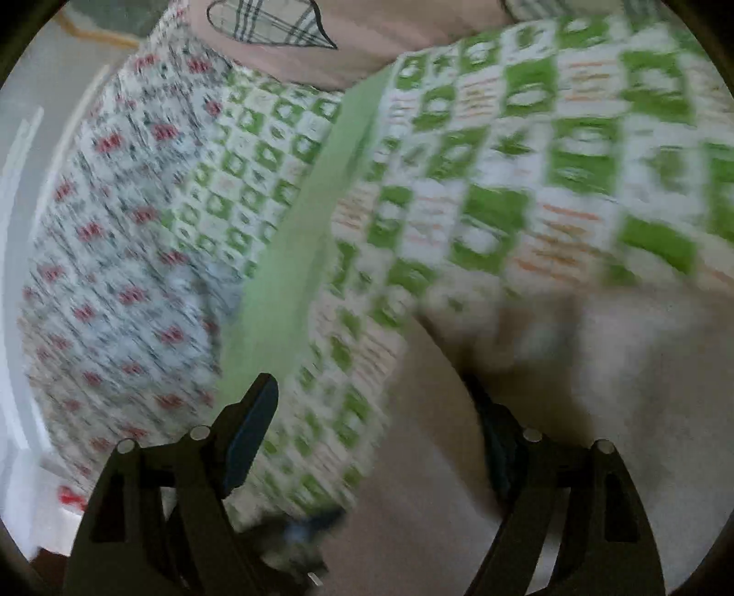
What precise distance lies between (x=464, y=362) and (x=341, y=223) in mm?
158

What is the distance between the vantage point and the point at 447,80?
0.15 metres

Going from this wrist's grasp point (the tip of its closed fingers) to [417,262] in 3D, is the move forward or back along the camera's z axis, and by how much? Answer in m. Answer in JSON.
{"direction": "forward", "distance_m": 0.028}

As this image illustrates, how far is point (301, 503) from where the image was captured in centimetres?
18.4

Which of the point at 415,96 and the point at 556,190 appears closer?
the point at 556,190

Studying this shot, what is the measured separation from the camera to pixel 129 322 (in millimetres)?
391

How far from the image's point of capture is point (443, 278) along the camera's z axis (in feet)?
0.46

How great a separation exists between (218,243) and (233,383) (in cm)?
23.5

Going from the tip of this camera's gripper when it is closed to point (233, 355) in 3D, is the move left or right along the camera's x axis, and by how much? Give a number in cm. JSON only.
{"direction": "left", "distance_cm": 22.1}

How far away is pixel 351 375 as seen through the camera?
0.626 feet

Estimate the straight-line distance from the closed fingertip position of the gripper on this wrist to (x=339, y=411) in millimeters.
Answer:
78

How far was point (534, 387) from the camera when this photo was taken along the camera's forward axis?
91mm

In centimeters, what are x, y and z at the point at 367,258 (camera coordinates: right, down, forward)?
(0.2, -3.2, 19.7)

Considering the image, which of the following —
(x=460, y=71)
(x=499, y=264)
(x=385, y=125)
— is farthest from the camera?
(x=385, y=125)

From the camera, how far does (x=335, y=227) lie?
9.39 inches

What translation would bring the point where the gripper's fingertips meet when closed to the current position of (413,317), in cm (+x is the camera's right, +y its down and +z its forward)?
(2.5, -3.0, 2.0)

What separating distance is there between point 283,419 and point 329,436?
0.09m

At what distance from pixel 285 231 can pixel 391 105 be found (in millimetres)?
233

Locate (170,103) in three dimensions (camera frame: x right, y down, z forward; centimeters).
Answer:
(-32.6, -33.7, 30.0)

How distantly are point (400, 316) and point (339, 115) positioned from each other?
28.5 cm

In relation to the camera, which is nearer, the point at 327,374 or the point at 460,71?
the point at 460,71

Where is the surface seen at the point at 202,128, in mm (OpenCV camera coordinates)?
(-285, -311, 370)

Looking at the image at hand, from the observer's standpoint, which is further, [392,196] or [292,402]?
[292,402]

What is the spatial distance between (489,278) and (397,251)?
6.9 centimetres

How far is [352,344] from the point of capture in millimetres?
196

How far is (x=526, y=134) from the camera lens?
0.10 metres

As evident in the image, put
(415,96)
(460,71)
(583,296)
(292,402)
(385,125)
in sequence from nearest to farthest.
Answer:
(583,296), (460,71), (415,96), (385,125), (292,402)
